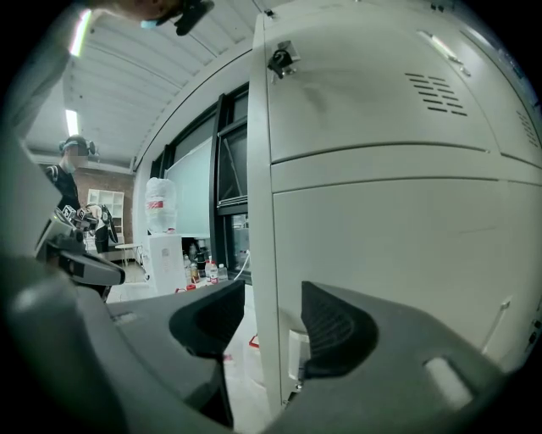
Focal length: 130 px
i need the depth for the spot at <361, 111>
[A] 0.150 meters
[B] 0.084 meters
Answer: B
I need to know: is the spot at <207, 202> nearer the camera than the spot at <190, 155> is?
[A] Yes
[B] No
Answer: A
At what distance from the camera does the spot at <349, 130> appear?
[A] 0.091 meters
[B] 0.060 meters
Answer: A
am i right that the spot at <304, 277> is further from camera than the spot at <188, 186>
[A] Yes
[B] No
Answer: B
